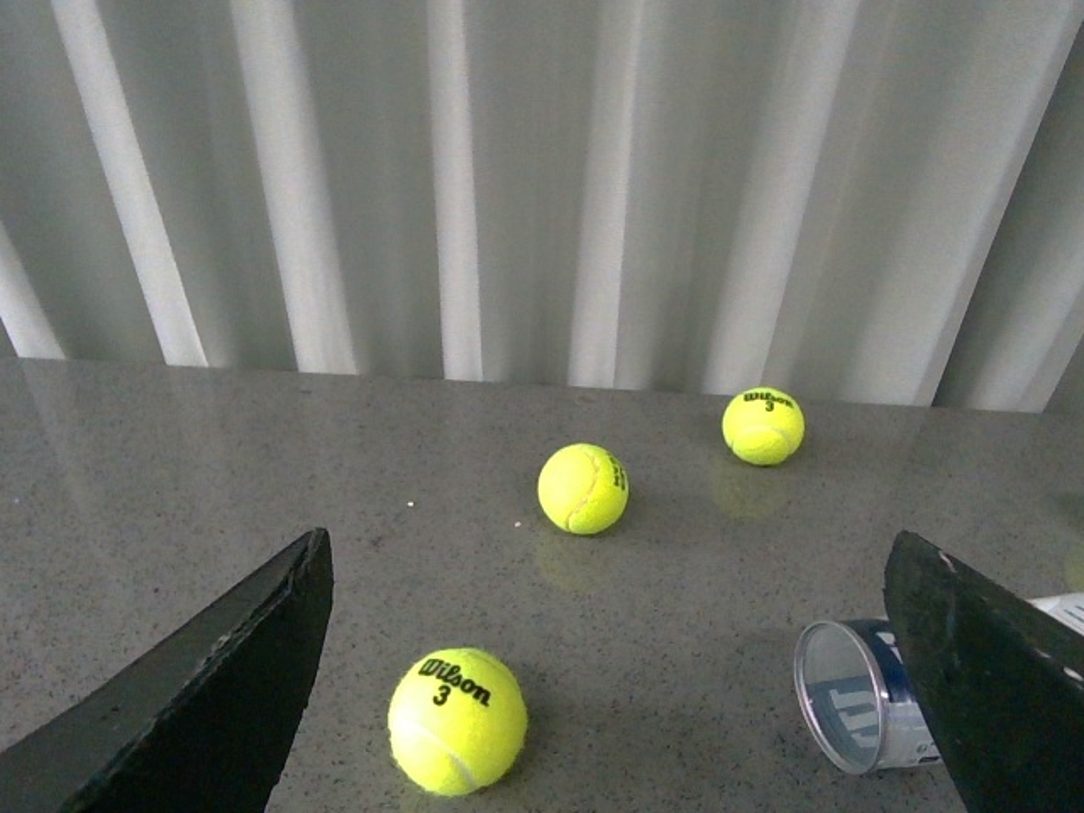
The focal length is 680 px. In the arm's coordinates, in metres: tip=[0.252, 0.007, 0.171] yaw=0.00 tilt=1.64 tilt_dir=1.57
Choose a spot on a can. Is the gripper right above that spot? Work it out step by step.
Can: pixel (837, 707)
Where the gripper would land: below the picture
Offset right in the picture ≈ 0.167 m
Offset up in the picture ≈ 0.188 m
Picture right, in the arm's axes = (cos(yaw), sin(yaw)) = (cos(0.00), sin(0.00)) = (1.000, 0.000)
Picture up, in the arm's axes = (-sin(yaw), cos(yaw)) = (0.000, 1.000)
Move = offset right × picture right + offset up × picture up = 0.167 × (1.000, 0.000) + 0.188 × (0.000, 1.000) = (0.167, 0.188) m
Goal = tip + move = (0.252, 0.007) + (0.167, 0.188) = (0.419, 0.195) m
Length of the move = √(0.167² + 0.188²) = 0.251 m
Lined up (within 0.02 m)? 0.251 ≥ 0.02, so no
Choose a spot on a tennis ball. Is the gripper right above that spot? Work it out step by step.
Tennis ball: pixel (458, 715)
Where the gripper would land: below the picture
Offset right in the picture ≈ -0.042 m
Offset up in the picture ≈ 0.136 m
Picture right, in the arm's axes = (cos(yaw), sin(yaw)) = (cos(0.00), sin(0.00)) = (1.000, 0.000)
Picture up, in the arm's axes = (-sin(yaw), cos(yaw)) = (0.000, 1.000)
Move = offset right × picture right + offset up × picture up = -0.042 × (1.000, 0.000) + 0.136 × (0.000, 1.000) = (-0.042, 0.136) m
Goal = tip + move = (0.252, 0.007) + (-0.042, 0.136) = (0.210, 0.143) m
Length of the move = √((-0.042)² + 0.136²) = 0.142 m
Lined up (within 0.02 m)? 0.142 ≥ 0.02, so no
